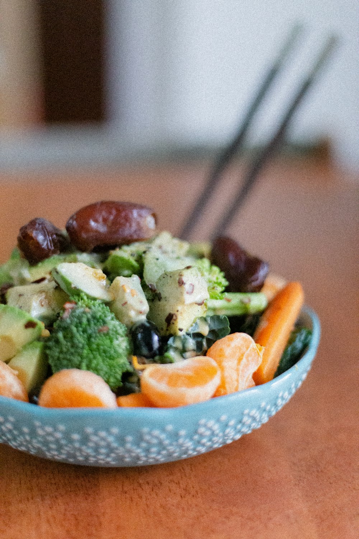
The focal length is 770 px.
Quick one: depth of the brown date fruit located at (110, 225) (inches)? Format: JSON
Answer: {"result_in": 14.7}
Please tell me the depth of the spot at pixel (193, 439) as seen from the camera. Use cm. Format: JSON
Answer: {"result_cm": 31.3}
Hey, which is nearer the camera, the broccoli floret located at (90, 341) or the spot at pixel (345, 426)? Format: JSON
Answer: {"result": "broccoli floret located at (90, 341)"}
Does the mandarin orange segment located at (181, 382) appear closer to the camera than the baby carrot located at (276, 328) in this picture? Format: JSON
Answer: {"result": true}
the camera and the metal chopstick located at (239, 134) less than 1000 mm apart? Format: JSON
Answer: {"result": true}
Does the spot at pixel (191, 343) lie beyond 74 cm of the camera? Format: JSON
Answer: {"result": false}
